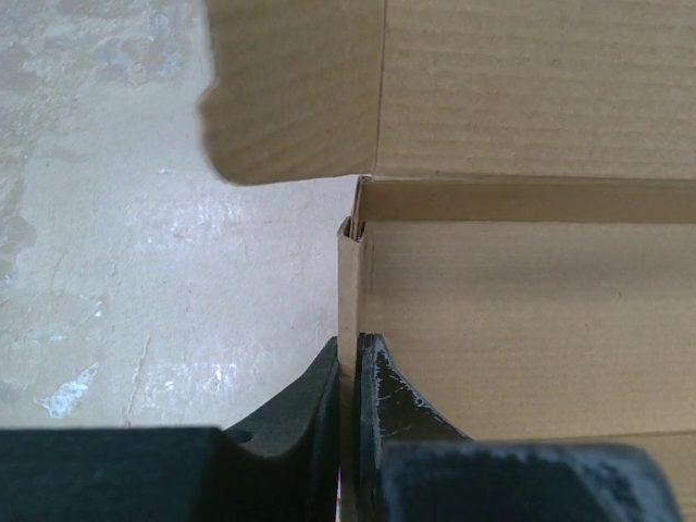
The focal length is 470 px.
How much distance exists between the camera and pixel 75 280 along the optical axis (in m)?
0.23

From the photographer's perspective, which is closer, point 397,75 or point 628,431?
point 397,75

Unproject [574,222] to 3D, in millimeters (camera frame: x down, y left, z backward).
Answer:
(-15, -87, -173)

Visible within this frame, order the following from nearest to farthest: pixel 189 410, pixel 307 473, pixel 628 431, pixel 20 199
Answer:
pixel 307 473 < pixel 628 431 < pixel 189 410 < pixel 20 199

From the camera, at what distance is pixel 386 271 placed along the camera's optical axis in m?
0.18

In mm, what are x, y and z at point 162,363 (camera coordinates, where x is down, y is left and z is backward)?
(49, 87, -227)

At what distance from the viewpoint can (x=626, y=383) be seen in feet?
0.59

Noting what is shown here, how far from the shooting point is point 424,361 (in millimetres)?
179

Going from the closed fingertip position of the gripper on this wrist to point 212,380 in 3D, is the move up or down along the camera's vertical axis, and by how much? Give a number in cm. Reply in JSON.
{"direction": "down", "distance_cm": 3.1}

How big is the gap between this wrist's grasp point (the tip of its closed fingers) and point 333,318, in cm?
8.3

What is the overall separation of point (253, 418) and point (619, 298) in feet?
0.50

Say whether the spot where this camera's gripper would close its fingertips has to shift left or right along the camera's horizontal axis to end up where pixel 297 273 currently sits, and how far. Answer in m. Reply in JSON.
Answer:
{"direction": "left", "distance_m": 0.028}

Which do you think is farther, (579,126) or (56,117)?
(56,117)

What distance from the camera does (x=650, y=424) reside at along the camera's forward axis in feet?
0.61

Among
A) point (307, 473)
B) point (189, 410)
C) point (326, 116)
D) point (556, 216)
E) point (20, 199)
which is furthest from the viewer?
point (20, 199)

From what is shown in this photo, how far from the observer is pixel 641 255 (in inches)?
6.83

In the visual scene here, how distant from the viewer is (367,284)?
17.9cm

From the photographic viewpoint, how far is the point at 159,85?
25.5cm

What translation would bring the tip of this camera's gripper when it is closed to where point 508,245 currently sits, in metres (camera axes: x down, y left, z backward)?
(-0.032, -0.058, -0.027)

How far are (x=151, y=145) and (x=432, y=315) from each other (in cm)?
17.1

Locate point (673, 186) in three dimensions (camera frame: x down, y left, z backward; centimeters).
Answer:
(-2.1, -9.0, -12.1)

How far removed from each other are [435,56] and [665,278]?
137 millimetres

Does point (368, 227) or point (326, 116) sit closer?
point (326, 116)

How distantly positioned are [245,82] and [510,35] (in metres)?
0.06

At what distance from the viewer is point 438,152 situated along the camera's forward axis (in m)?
0.11

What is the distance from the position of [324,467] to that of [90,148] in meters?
0.23
